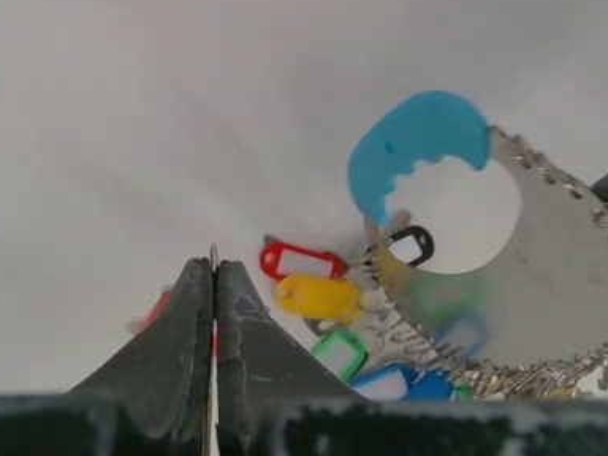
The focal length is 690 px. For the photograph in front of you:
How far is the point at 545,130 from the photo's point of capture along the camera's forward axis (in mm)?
458

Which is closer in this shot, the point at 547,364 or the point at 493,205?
the point at 547,364

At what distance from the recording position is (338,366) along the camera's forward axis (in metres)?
0.375

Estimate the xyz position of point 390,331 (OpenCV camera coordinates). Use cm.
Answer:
(4.5, 5.5, 37.7)

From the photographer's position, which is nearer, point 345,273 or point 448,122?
point 448,122

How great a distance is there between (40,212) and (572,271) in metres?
0.291

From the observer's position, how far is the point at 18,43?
43.7 cm

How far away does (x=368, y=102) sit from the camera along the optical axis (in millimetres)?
451

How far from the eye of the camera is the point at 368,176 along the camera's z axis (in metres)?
0.303

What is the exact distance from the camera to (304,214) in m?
0.413

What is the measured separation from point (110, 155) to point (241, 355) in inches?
13.53

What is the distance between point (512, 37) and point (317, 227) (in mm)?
203

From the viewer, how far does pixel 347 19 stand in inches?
18.71

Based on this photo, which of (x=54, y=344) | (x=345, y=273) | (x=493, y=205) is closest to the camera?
(x=54, y=344)

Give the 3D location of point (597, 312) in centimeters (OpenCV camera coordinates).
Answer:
(9.4, 2.7, 23.4)

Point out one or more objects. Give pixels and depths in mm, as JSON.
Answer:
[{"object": "red tag", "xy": [298, 260], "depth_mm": 396}]

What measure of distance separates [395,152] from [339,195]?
13.8 centimetres

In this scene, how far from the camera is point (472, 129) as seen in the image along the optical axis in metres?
0.248
